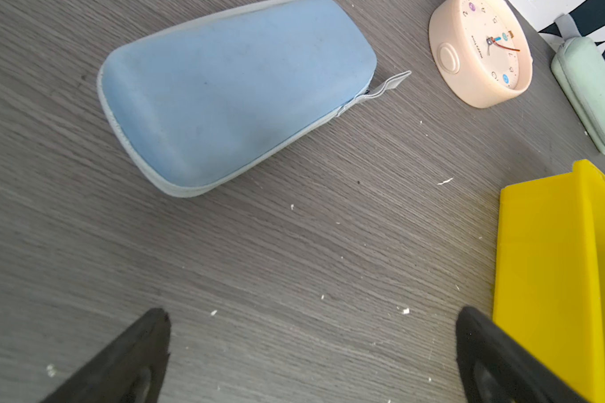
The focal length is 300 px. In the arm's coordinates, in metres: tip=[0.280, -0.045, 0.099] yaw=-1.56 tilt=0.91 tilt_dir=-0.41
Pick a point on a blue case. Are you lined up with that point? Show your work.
Blue case: at (216, 89)
Where the gripper would land if lowered vertically: (229, 309)
Offset right in the picture ≈ -0.026 m
Offset up in the picture ≈ 0.098 m
Picture right, in the arm's axes = (cos(yaw), sin(yaw)) = (cos(-1.56), sin(-1.56)) = (0.011, -1.000)
Picture up, in the arm's axes = (-sin(yaw), cos(yaw)) = (1.000, 0.011)
Move = offset right * picture right + offset up * picture up = -0.026 * (0.011, -1.000) + 0.098 * (1.000, 0.011) = (0.098, 0.027) m
Goal = tip + move = (0.280, -0.045) + (0.098, 0.027) = (0.378, -0.018) m
Length of the move = sqrt(0.098^2 + 0.027^2) = 0.102 m
Lined up (within 0.02 m)? 0.102 >= 0.02, so no
